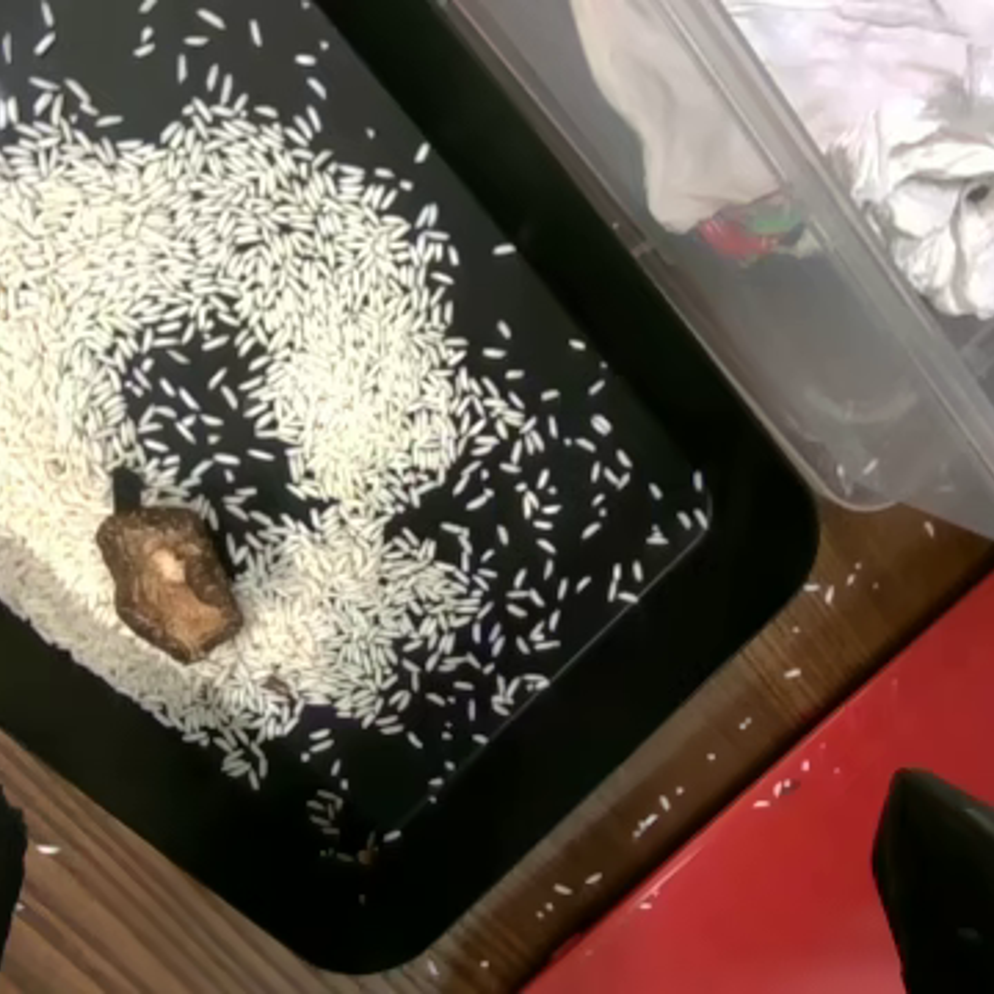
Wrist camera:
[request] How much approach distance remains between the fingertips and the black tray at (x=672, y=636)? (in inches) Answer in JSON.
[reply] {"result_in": 5.9}
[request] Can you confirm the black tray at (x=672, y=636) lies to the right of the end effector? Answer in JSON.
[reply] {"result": true}
